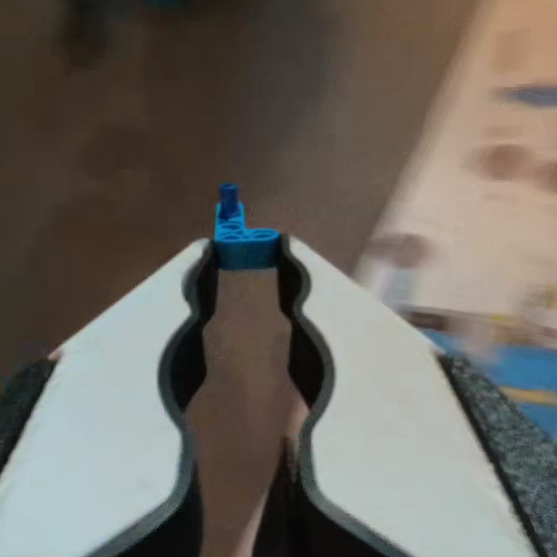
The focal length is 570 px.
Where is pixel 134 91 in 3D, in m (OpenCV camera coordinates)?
(-0.062, -0.079, 0.246)

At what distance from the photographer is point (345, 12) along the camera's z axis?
0.21m

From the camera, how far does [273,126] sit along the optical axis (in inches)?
8.55

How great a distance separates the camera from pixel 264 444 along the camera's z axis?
0.674 ft

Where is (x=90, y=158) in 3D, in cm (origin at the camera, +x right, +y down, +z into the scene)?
(-8.4, -5.2, 25.2)

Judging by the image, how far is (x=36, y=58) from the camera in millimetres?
272

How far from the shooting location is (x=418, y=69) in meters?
0.20

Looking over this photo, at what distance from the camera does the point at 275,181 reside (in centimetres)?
21.4

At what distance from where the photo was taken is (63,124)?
261 millimetres

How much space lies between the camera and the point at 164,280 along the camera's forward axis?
0.11 m

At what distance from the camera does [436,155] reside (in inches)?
7.36
